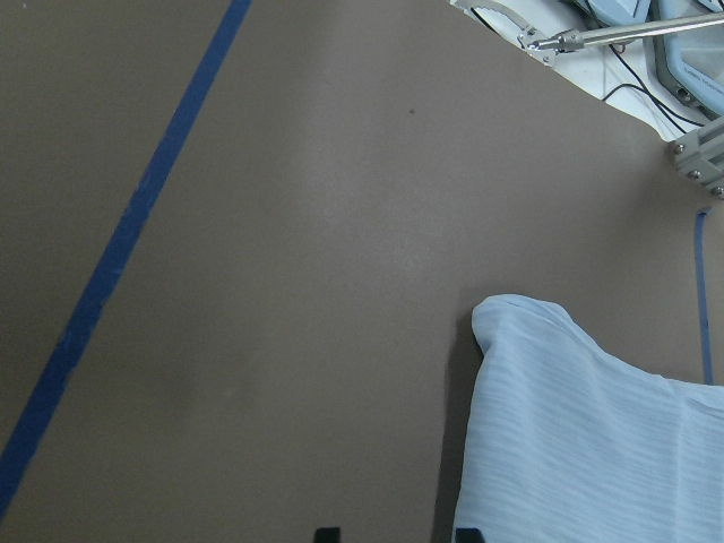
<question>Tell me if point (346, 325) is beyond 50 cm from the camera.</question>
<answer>no</answer>
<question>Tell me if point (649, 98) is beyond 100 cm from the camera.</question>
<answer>no</answer>
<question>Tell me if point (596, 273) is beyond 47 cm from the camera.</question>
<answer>no</answer>
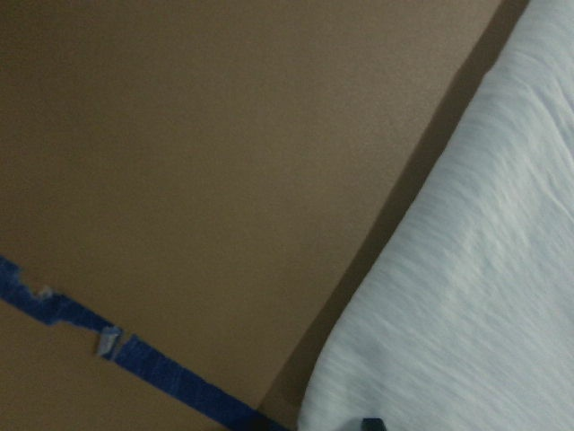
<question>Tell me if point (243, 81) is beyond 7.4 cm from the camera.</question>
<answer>yes</answer>
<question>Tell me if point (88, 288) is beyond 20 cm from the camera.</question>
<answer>no</answer>
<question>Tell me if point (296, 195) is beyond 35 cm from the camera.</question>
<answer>no</answer>
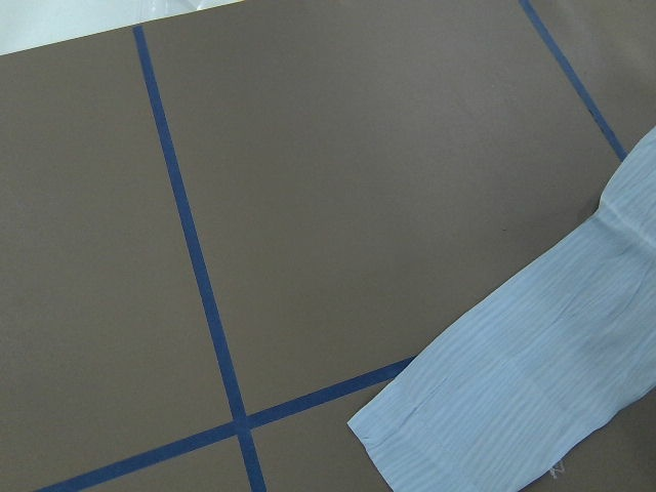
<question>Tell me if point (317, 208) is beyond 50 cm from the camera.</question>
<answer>no</answer>
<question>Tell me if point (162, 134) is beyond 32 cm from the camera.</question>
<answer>yes</answer>
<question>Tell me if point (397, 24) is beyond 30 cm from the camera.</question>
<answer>yes</answer>
